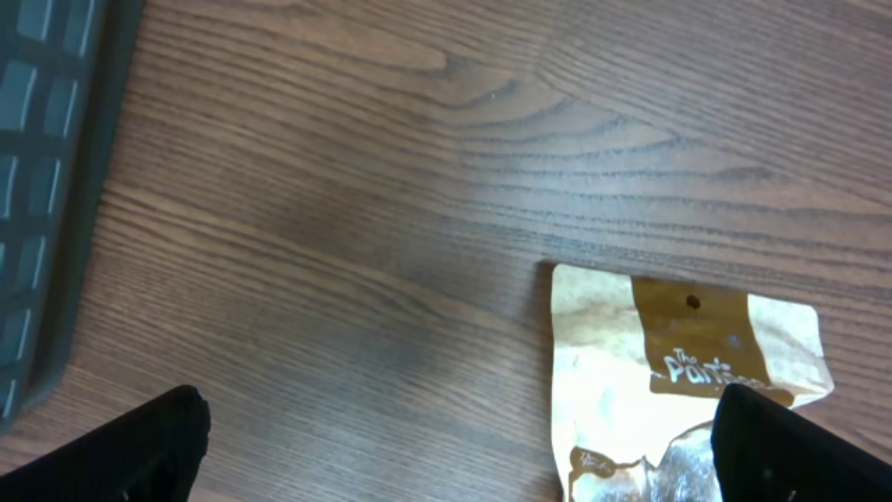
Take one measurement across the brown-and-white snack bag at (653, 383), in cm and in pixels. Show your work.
Real size ≈ 15.1 cm
Endpoints: (552, 383), (832, 383)
Size in pixels = 832 - 552 = 280 px
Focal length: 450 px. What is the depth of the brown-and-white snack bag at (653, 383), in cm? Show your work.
Distance = focal length × real size / size in pixels = 450 × 15.1 / 280 = 24.3 cm
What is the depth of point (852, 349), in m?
0.258
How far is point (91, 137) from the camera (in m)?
0.231
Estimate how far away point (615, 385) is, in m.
0.243
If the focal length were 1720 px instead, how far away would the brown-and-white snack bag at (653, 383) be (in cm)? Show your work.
Distance = focal length × real size / size in pixels = 1720 × 15.1 / 280 = 92.8 cm
